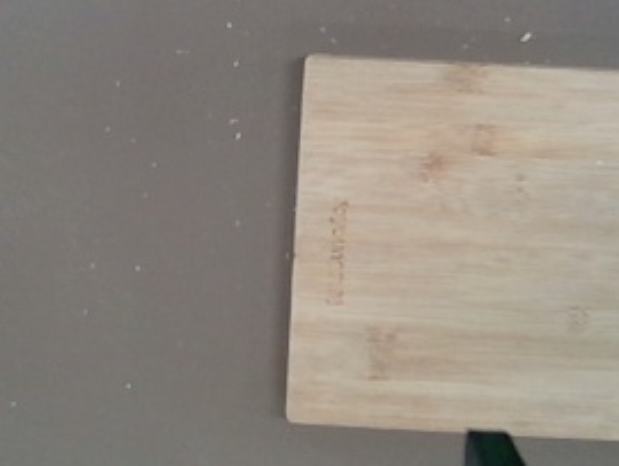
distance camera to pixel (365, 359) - 57.7 centimeters
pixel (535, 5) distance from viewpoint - 52.3 centimeters
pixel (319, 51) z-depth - 53.1 centimeters
